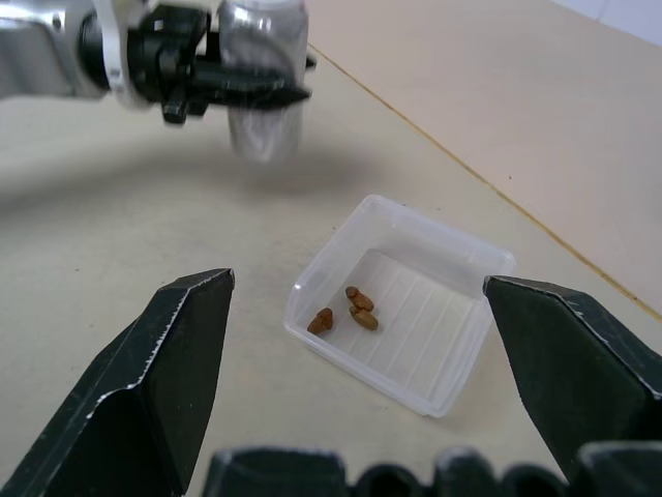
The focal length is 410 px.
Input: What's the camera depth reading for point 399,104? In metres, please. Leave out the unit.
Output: 0.398
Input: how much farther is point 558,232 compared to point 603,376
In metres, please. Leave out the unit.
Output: 0.233
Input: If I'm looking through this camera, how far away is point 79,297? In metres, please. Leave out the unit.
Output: 0.242
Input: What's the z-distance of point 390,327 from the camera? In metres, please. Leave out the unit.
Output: 0.243
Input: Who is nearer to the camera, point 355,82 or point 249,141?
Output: point 249,141
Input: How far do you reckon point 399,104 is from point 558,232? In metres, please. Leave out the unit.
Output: 0.191
